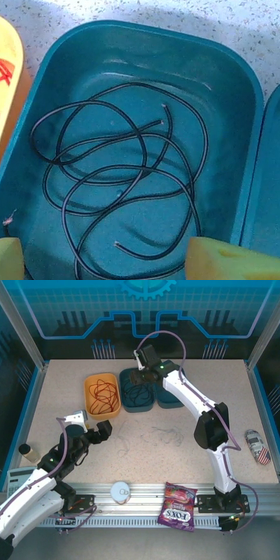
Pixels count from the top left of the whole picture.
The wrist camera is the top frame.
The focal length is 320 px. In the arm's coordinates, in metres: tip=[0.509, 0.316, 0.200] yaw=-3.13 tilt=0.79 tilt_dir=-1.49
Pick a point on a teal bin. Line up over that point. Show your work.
Teal bin: pixel (163, 32)
Spot straight below the gripper: (118, 248)
Offset right in the picture ~ 0.041 m
Offset up in the picture ~ 0.157 m
Picture right, in the arm's axes = (cos(yaw), sin(yaw)) = (cos(-3.13), sin(-3.13)) = (-1.000, -0.012)
Picture up, in the arm's axes = (-sin(yaw), cos(yaw)) = (0.012, -1.000)
Move = offset right * picture right + offset up * picture up = 0.041 * (-1.000, -0.012) + 0.157 * (0.012, -1.000) = (-0.039, -0.157) m
Target = tip + move = (0.509, 0.316) + (-0.039, -0.157) = (0.470, 0.159) m
Distance to move = sqrt((-0.039)**2 + (-0.157)**2) = 0.162 m
Lined up already (within 0.02 m)? 0.162 >= 0.02, so no
